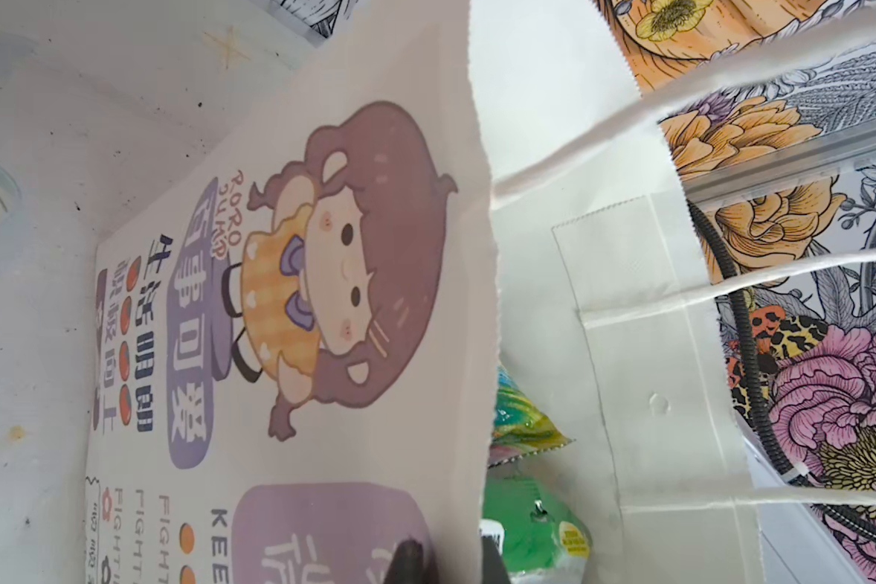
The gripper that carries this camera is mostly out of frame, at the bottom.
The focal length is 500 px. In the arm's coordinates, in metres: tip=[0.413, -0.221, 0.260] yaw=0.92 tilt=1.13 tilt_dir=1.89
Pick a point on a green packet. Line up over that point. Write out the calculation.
Green packet: pixel (533, 439)
Going straight down, the gripper lands at: (320, 563)
Error right in the image ≈ 0.102 m
Error up in the image ≈ 0.033 m
Image right, in the arm's axes = (cos(yaw), sin(yaw)) = (cos(0.92), sin(0.92)) = (0.606, 0.796)
Image up, in the arm's axes = (-sin(yaw), cos(yaw)) = (-0.796, 0.606)
Move = error right × image right + error up × image up = 0.102 × (0.606, 0.796) + 0.033 × (-0.796, 0.606) = (0.036, 0.101) m
Target = tip + move = (0.413, -0.221) + (0.036, 0.101) = (0.449, -0.120) m
Distance to move = √(0.036² + 0.101²) = 0.107 m
Lined up before moving (within 0.02 m)? 0.107 ≥ 0.02, so no
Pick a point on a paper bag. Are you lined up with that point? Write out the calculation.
Paper bag: pixel (295, 290)
Going straight down, the gripper lands at: (320, 563)
Error right in the image ≈ -0.015 m
Error up in the image ≈ 0.059 m
Image right, in the arm's axes = (cos(yaw), sin(yaw)) = (cos(0.92), sin(0.92)) = (0.606, 0.796)
Image up, in the arm's axes = (-sin(yaw), cos(yaw)) = (-0.796, 0.606)
Move = error right × image right + error up × image up = -0.015 × (0.606, 0.796) + 0.059 × (-0.796, 0.606) = (-0.056, 0.024) m
Target = tip + move = (0.413, -0.221) + (-0.056, 0.024) = (0.357, -0.197) m
Distance to move = √((-0.056)² + 0.024²) = 0.061 m
Lined up (within 0.02 m)? 0.061 ≥ 0.02, so no
